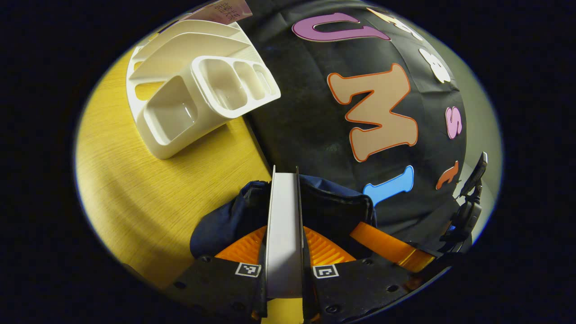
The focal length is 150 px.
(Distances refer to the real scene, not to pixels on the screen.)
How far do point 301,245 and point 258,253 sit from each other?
0.034 m

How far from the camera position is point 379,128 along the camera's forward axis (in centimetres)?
39.3

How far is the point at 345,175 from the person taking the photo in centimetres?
51.8

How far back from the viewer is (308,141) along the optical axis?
46.7 cm

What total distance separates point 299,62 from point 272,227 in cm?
47.6

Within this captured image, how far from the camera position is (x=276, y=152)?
50.8 cm

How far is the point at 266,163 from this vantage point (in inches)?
21.58

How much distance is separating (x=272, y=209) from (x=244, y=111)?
132 mm

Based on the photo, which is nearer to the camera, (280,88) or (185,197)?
(185,197)

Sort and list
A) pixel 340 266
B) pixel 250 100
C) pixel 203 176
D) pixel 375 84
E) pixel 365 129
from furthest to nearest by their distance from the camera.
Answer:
pixel 365 129 → pixel 375 84 → pixel 203 176 → pixel 250 100 → pixel 340 266

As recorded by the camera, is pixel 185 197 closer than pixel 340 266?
No

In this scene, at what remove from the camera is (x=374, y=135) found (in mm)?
411

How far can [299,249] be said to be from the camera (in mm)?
99

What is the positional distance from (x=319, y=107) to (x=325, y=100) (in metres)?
0.032

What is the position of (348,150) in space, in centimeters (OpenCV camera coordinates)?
(20.9, -5.6, 46.1)

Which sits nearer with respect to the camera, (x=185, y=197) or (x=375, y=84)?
(x=185, y=197)

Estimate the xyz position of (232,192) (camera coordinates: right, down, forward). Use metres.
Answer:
(-0.127, 0.074, 0.307)

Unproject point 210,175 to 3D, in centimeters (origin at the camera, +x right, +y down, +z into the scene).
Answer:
(-15.2, 2.4, 25.4)

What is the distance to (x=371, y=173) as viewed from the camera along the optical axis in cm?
49.8

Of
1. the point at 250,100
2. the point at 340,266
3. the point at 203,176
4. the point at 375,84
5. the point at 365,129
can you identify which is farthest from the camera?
the point at 365,129

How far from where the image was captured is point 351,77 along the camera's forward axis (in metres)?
0.321

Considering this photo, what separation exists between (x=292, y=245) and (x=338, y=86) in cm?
44.1

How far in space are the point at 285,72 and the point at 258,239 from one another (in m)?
0.474
